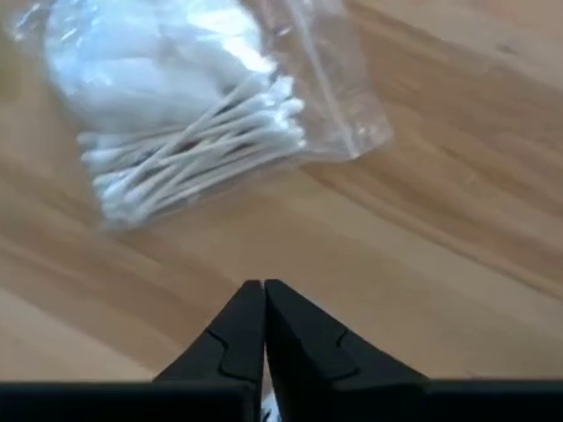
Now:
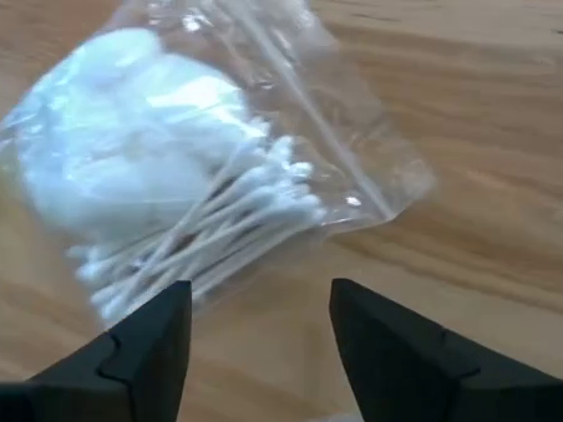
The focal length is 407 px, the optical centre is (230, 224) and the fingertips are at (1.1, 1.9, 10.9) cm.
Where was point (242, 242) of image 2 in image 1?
[237, 154]
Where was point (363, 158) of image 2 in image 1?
[344, 107]
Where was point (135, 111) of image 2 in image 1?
[171, 23]
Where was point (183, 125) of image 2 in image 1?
[211, 45]
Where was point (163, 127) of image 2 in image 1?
[194, 43]
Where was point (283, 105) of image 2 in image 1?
[292, 50]
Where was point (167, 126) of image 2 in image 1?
[197, 43]
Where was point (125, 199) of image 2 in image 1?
[148, 97]
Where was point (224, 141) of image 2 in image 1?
[241, 67]
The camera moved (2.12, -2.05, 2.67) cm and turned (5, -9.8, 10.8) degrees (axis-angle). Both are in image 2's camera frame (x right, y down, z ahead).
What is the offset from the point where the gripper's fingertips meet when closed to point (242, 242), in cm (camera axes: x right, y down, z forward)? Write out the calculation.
Same point in image 1: (237, 154)
Lens distortion: small
Without the rotation = (237, 154) rotated by (-5, 9.8, -10.8) degrees = (297, 183)
Parallax in y = 183 - 242 = -59 px
Pixels from centre = 183 - 224 = -41 px
Depth = (focal length * move down - pixels from centre * move ahead) / parallax = (407 * (-2.05) - (-41) * 2.67) / (-59) = (-834.35 - (-109.47)) / (-59) = -724.88 / (-59) = 12.3 cm
Right of the camera = (x - centre x) * depth / focal length = (242 - 230) * 12.3 / 407 = 0.4 cm
Down from the camera = (y - centre y) * depth / focal length = (242 - 224) * 12.3 / 407 = 0.5 cm
Offset = (right, down, depth) - fingertips = (0.4, 0.5, 12.3) - (1.1, 1.9, 10.9) = (-0.7, -1.4, 1.4) cm
Would the fingertips close on that exact spot? no
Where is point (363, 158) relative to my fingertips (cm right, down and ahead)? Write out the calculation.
Same point in image 1: (344, 107)
Lens distortion: small
Without the rotation = (344, 107) rotated by (-5, 9.8, -10.8) degrees = (397, 112)
Parallax in y = 112 - 158 = -46 px
Pixels from centre = 112 - 224 = -112 px
Depth = (focal length * move down - pixels from centre * move ahead) / parallax = (407 * (-2.05) - (-112) * 2.67) / (-46) = (-834.35 - (-299.04)) / (-46) = -535.31 / (-46) = 11.6 cm
Right of the camera = (x - centre x) * depth / focal length = (363 - 230) * 11.6 / 407 = 3.8 cm
Down from the camera = (y - centre y) * depth / focal length = (158 - 224) * 11.6 / 407 = -1.9 cm
Offset = (right, down, depth) - fingertips = (3.8, -1.9, 11.6) - (1.1, 1.9, 10.9) = (2.7, -3.8, 0.7) cm
Would the fingertips close on that exact spot? no
